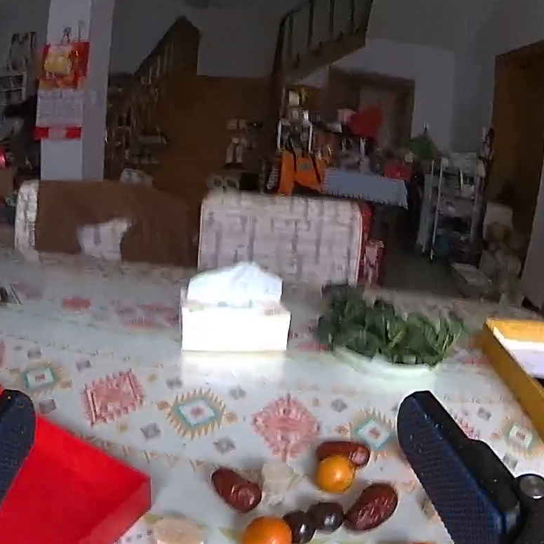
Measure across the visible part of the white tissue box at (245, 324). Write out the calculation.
Real size ≈ 13.7 cm
Endpoints: (181, 320), (288, 328)
Apparent size = sqrt((288 - 181)^2 + (328 - 320)^2) = 107 px
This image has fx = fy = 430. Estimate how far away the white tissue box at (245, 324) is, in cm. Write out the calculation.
Distance from the camera = focal length * real size / apparent size = 430 * 13.7 / 107 = 55.1 cm
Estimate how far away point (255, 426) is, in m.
0.404
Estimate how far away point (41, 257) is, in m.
0.855
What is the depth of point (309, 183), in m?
2.759
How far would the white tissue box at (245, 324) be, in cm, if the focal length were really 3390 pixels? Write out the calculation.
Distance from the camera = focal length * real size / apparent size = 3390 * 13.7 / 107 = 434.0 cm
